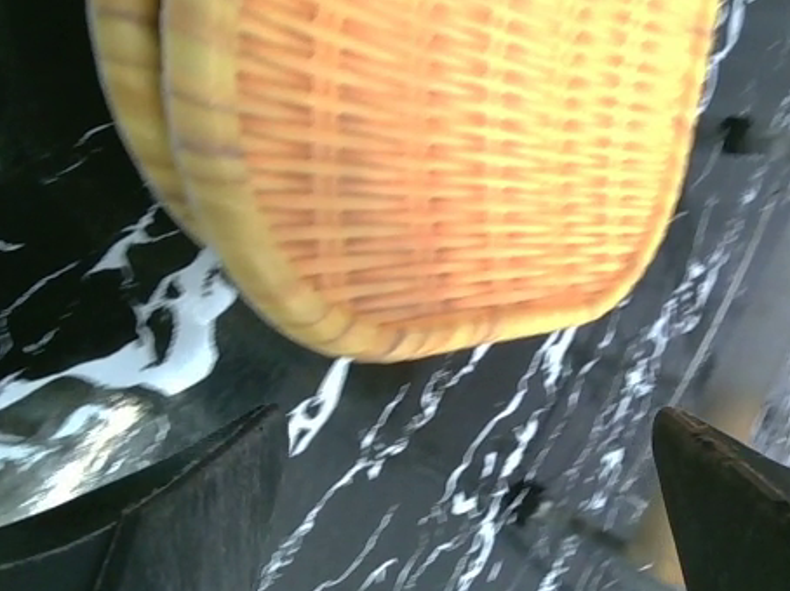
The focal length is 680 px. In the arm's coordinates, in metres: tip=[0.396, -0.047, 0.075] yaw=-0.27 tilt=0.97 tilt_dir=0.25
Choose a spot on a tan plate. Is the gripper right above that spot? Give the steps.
Tan plate: pixel (126, 25)
Going straight down, the gripper lands at: (280, 342)
Offset right in the image ≈ -0.039 m
Offset up in the image ≈ 0.081 m
Image right, in the arm's axes = (cos(yaw), sin(yaw)) = (cos(-0.27), sin(-0.27)) = (0.964, -0.267)
Image up, in the arm's axes = (-sin(yaw), cos(yaw)) = (0.267, 0.964)
Move = offset right * image right + offset up * image up = -0.039 * (0.964, -0.267) + 0.081 * (0.267, 0.964) = (-0.016, 0.088) m
Goal = tip + move = (0.396, -0.047) + (-0.016, 0.088) = (0.380, 0.041) m
Distance to move = sqrt((-0.016)^2 + 0.088^2) = 0.089 m
Lined up (within 0.02 m)? 0.089 >= 0.02, so no
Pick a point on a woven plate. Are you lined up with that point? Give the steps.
Woven plate: pixel (432, 115)
Going straight down, the gripper lands at: (280, 342)
Offset right in the image ≈ 0.034 m
Offset up in the image ≈ 0.059 m
Image right, in the arm's axes = (cos(yaw), sin(yaw)) = (cos(-0.27), sin(-0.27)) = (0.964, -0.267)
Image up, in the arm's axes = (-sin(yaw), cos(yaw)) = (0.267, 0.964)
Move = offset right * image right + offset up * image up = 0.034 * (0.964, -0.267) + 0.059 * (0.267, 0.964) = (0.049, 0.048) m
Goal = tip + move = (0.396, -0.047) + (0.049, 0.048) = (0.445, 0.001) m
Distance to move = sqrt(0.049^2 + 0.048^2) = 0.069 m
Lined up (within 0.02 m)? 0.069 >= 0.02, so no
